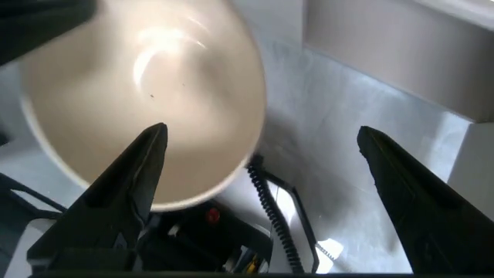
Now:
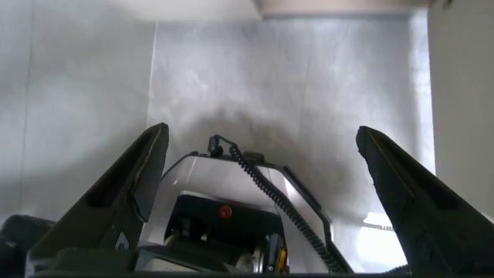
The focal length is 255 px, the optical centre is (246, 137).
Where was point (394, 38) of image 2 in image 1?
[423, 124]
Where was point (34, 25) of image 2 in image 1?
out of view
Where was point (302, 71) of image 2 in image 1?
[318, 117]
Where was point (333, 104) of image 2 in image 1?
[336, 165]
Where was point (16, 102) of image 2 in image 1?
out of view
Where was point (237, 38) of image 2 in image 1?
[262, 52]
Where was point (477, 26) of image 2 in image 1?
out of view
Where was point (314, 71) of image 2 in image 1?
[330, 123]
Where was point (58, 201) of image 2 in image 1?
out of view
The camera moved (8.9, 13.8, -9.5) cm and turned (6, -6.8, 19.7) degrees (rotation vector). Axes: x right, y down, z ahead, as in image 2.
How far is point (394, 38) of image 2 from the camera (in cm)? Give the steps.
Match in image 1: (423, 124)
Lens distortion: small
Corrected for the turn = (423, 124) rotated by (-6, 6.8, -19.7) degrees = (457, 81)
Parallax in x = 457 − 394 = 63 px
Pixels from centre = 457 − 246 = 211 px
Depth = (focal length × move right − pixels from centre × move ahead) / parallax = (255 × 8.9 − 211 × (-9.5)) / 63 = (2269.5 − (-2004.5)) / 63 = 4274 / 63 = 67.8 cm
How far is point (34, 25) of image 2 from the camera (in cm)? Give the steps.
Match in image 1: out of view, so can't triangulate
Depth by eye ≈ 55.7 cm
